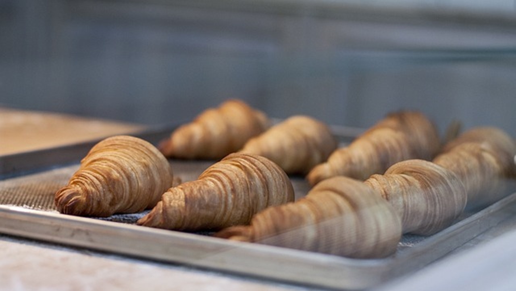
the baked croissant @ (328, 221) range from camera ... 0.905 meters
